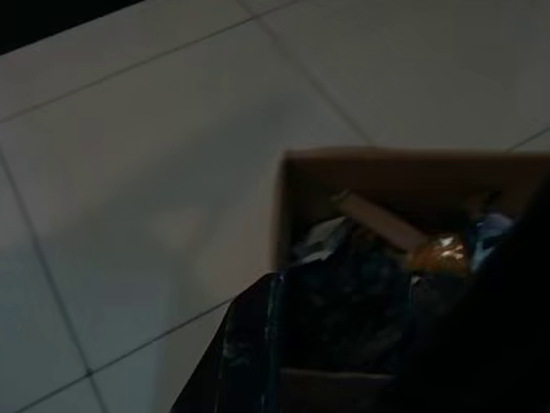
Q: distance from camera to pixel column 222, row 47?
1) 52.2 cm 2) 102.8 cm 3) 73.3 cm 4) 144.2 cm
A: 2) 102.8 cm
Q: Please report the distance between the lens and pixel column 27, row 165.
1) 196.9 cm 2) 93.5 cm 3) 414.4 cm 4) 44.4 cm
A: 2) 93.5 cm
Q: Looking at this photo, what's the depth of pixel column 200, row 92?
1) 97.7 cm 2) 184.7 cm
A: 1) 97.7 cm
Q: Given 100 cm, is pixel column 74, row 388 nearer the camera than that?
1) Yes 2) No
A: 1) Yes
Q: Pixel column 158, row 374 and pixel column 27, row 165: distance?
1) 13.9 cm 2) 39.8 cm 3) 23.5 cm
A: 2) 39.8 cm
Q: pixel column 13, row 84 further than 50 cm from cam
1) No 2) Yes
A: 2) Yes
